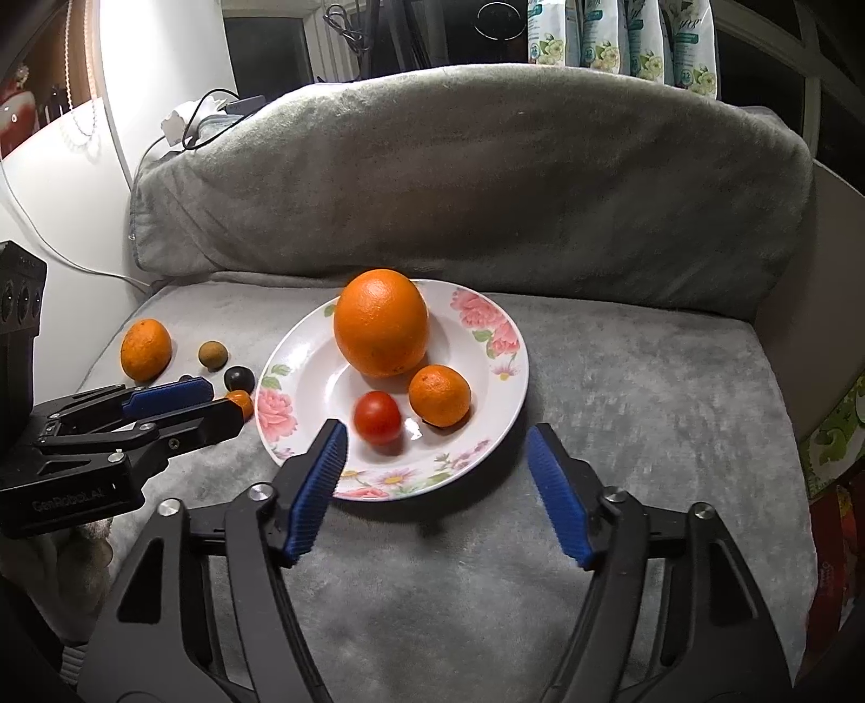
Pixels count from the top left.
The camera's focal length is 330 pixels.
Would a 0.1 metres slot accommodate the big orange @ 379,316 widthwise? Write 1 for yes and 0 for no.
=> 1
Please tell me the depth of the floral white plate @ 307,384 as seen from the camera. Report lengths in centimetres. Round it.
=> Roughly 23 centimetres.
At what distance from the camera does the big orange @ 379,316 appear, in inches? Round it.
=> I'd estimate 8 inches.
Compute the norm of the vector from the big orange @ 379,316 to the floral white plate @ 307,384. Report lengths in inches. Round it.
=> 3 inches or so.
